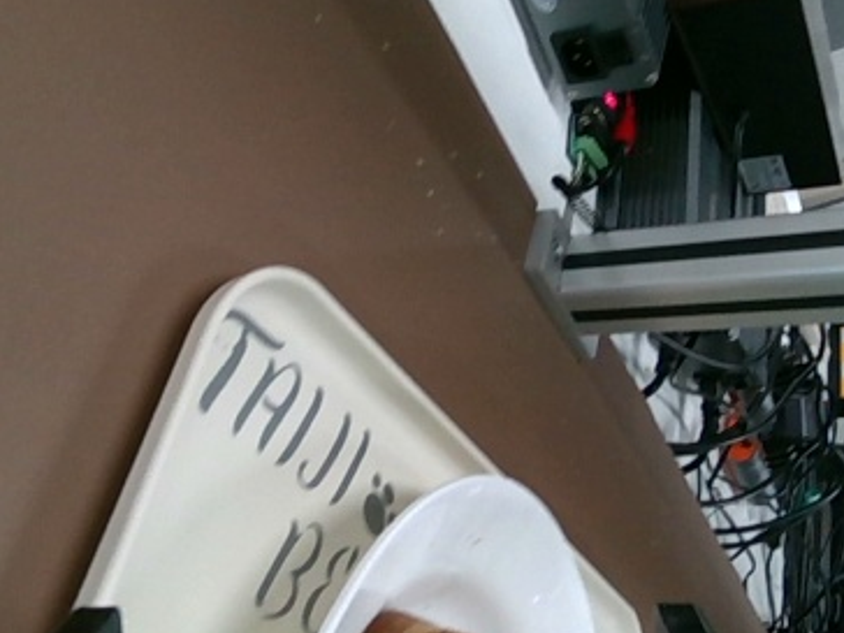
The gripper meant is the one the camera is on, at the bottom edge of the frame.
Along the approach direction, how far is the plate @ <474, 562> past the fingertips? 15.0 cm
By how much, and which way, is the plate @ <474, 562> off to the side of the gripper? right 1.9 cm
